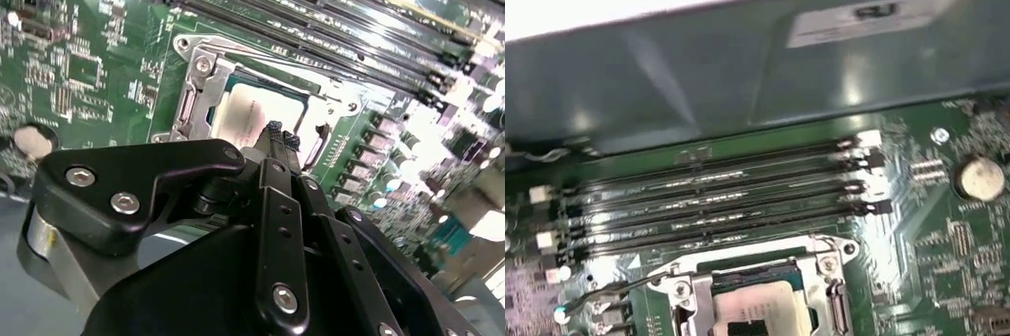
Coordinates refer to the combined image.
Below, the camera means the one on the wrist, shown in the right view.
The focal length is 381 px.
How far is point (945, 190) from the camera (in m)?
0.182
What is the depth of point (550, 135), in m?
0.140
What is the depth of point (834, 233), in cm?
18.2
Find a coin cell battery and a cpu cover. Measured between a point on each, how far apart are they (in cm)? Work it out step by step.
Coin cell battery: at (979, 177), depth ~ 17.5 cm
Cpu cover: at (692, 321), depth ~ 17.4 cm
Gap across the image ~ 15.0 cm
Depth gap = 17.5 - 17.4 = 0.1 cm
Straight-line distance = sqrt(gap across the image**2 + depth gap**2) = sqrt(15.0**2 + 0.1**2) = 15.0 cm
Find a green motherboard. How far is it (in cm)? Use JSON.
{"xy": [920, 272], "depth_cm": 18.2}
